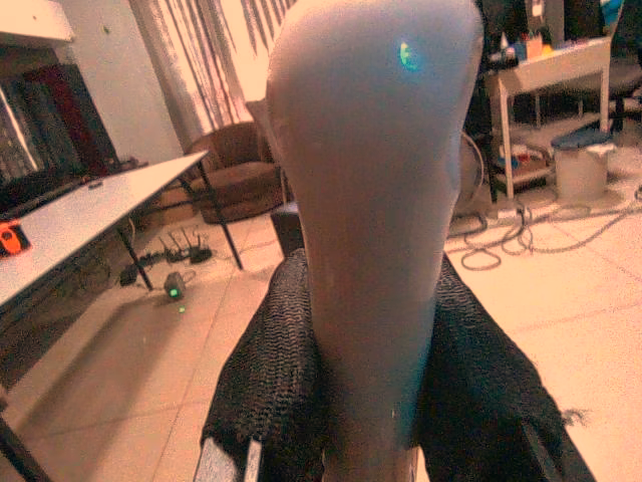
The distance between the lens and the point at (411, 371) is 2.5 inches.
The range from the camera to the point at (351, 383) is 2.5 inches.
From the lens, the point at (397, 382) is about 2.5 inches away.
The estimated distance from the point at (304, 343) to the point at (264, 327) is 0.3 inches.
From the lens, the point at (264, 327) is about 2.6 inches away.
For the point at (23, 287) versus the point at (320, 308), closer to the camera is the point at (320, 308).
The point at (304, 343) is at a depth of 2.5 inches.
